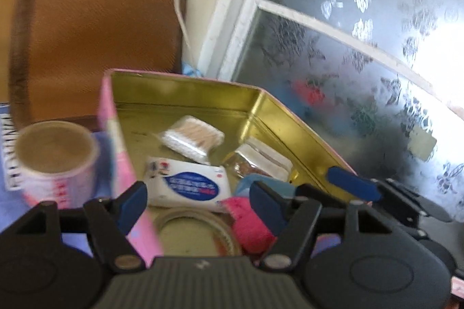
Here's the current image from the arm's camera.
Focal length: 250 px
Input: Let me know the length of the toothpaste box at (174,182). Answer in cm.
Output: About 9.3 centimeters.
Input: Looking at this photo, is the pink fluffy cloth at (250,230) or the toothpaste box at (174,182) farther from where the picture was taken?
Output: The toothpaste box.
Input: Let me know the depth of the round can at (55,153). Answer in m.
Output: About 0.195 meters.
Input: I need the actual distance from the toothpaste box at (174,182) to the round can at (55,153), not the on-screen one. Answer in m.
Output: About 0.124 meters.
